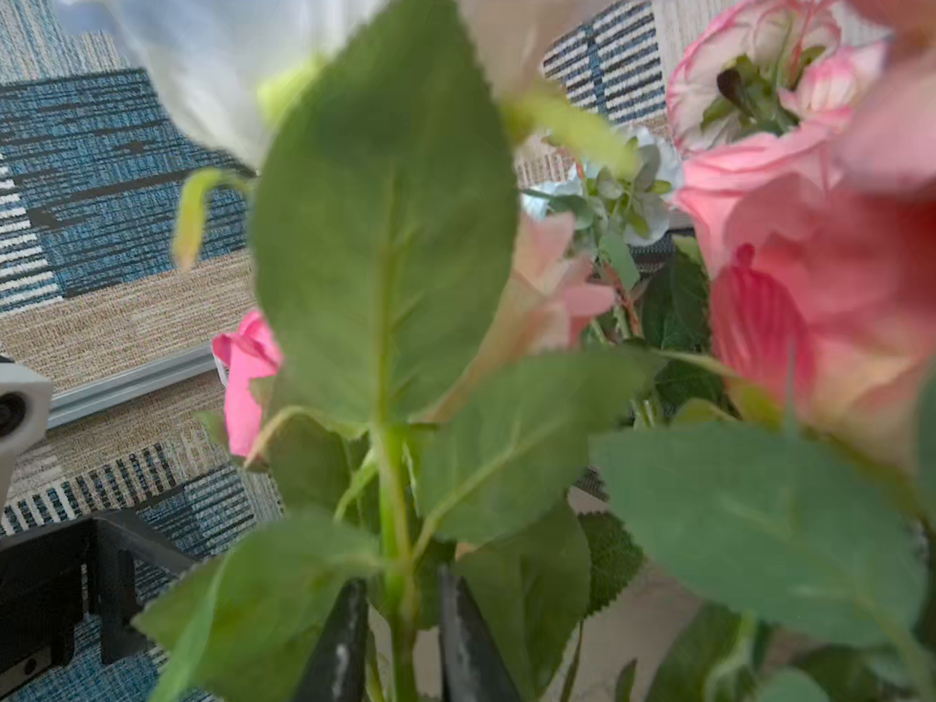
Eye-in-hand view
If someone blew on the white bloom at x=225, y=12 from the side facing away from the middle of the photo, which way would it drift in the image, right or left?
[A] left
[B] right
[B]

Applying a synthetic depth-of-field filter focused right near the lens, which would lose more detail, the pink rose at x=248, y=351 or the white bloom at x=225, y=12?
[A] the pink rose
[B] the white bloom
[A]

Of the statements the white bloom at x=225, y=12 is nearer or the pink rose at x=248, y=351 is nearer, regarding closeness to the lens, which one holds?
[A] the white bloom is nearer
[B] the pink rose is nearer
[A]

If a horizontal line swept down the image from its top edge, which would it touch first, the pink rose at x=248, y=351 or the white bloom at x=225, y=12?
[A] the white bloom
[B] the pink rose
[A]

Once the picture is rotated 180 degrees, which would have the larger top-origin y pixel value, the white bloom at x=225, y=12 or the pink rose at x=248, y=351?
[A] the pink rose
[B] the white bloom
[B]

